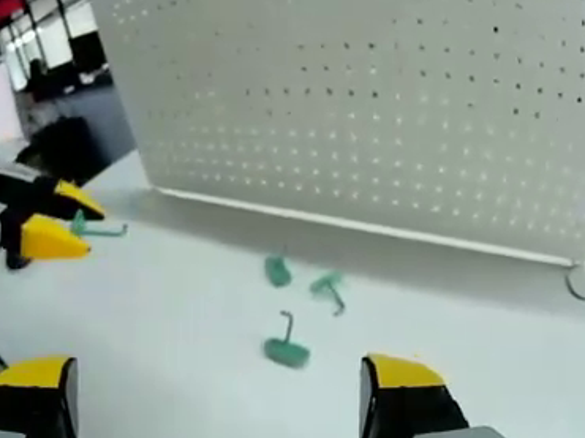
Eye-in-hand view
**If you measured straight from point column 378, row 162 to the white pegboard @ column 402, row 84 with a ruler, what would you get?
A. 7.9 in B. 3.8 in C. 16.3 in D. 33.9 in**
B

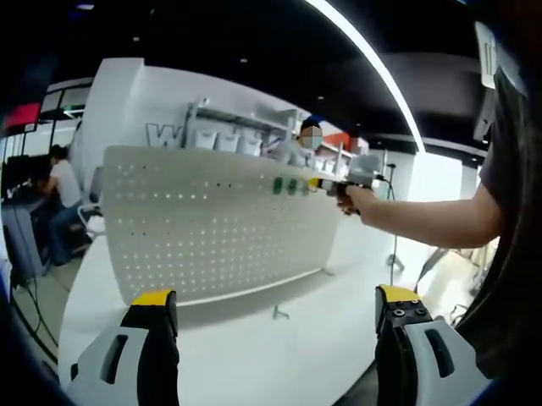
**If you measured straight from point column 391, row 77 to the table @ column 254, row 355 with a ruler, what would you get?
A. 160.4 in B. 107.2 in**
B

